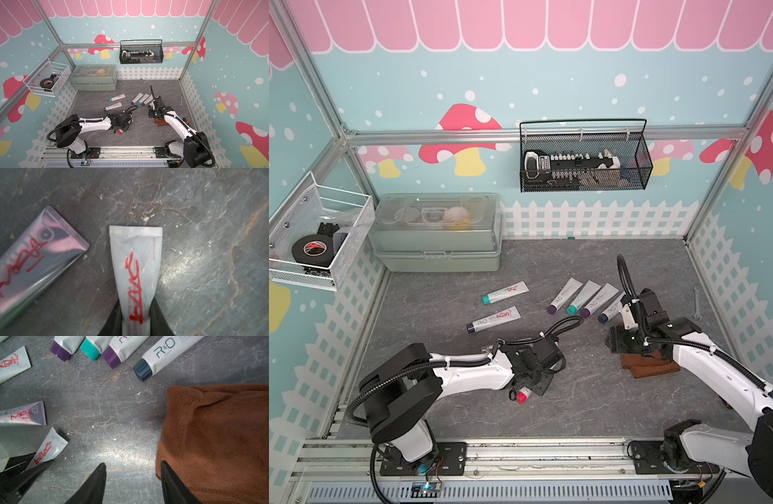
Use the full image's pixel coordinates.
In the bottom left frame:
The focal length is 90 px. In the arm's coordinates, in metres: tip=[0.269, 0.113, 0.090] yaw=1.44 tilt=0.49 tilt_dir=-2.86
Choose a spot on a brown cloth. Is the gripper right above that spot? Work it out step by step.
Brown cloth: at (218, 438)
Going straight down, the gripper lands at: (142, 447)
Gap right in the picture ≈ 0.105 m
Gap up in the picture ≈ 0.026 m
Picture right, in the arm's axes = (cos(yaw), sin(yaw)) = (cos(1.44), sin(1.44)) = (0.130, 0.991)
Picture up, in the arm's axes = (-sin(yaw), cos(yaw)) = (-0.991, 0.130)
Move = gap right × picture right + gap up × picture up = 0.105 × (0.130, 0.991) + 0.026 × (-0.991, 0.130) = (-0.012, 0.107) m
New position = tip + move = (0.269, 0.113) + (-0.012, 0.107) = (0.257, 0.220) m
Length of the move = √((-0.012)² + 0.107²) = 0.108 m
Lined up (within 0.02 m)? 0.108 ≥ 0.02, so no
